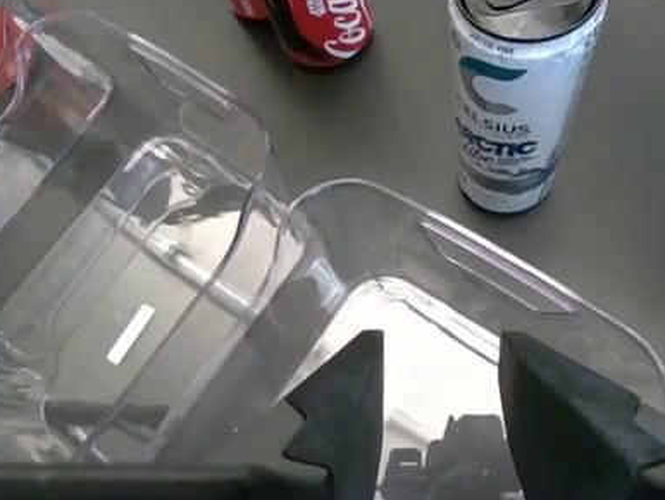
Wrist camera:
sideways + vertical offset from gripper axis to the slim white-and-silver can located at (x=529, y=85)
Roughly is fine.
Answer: Move 4cm right and 4cm up.
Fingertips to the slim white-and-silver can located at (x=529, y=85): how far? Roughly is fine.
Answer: I'd put it at 13cm.
